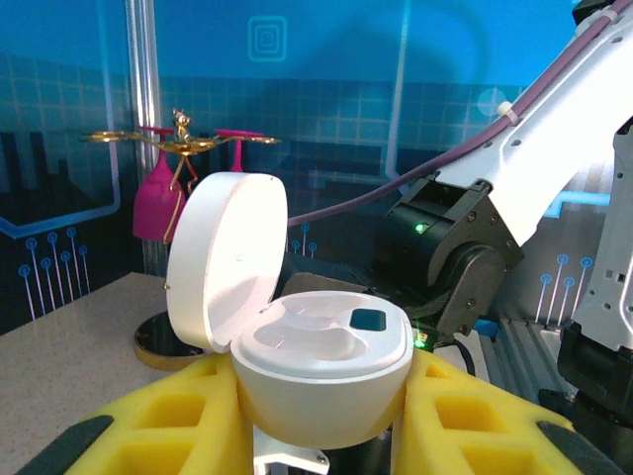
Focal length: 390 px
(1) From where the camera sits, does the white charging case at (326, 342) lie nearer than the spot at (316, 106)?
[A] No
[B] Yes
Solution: [B] Yes
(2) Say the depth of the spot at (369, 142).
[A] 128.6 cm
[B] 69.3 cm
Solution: [B] 69.3 cm
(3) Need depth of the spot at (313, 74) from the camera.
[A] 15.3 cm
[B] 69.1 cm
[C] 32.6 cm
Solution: [B] 69.1 cm
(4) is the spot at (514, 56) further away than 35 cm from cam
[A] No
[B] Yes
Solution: [B] Yes
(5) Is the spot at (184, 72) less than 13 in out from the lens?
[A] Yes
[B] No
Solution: [B] No
